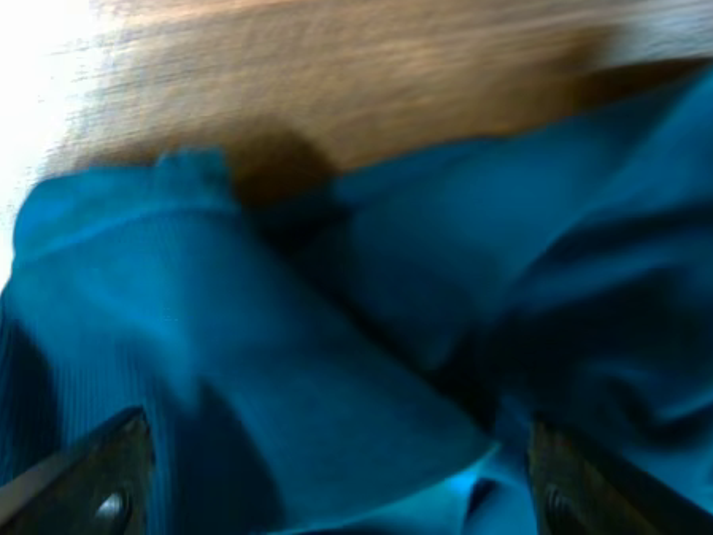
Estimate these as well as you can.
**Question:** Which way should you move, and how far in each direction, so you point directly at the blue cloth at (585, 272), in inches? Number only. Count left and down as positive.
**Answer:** (-2.8, +0.0)

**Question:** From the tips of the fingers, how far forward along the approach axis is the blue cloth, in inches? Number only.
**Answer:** 2.4

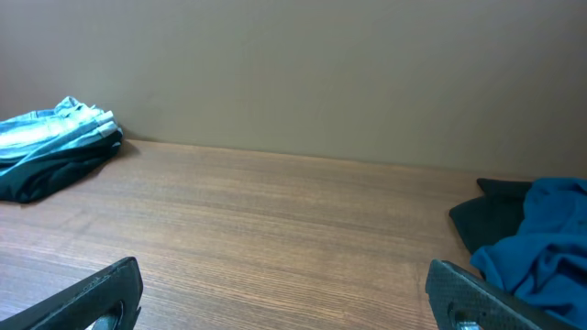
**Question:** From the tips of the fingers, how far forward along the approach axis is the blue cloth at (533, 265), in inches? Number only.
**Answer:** 5.4

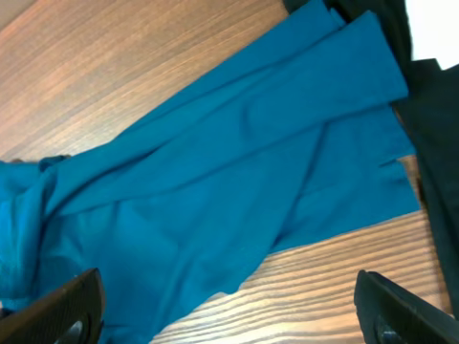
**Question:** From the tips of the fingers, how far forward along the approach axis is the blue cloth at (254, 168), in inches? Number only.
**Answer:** 10.6

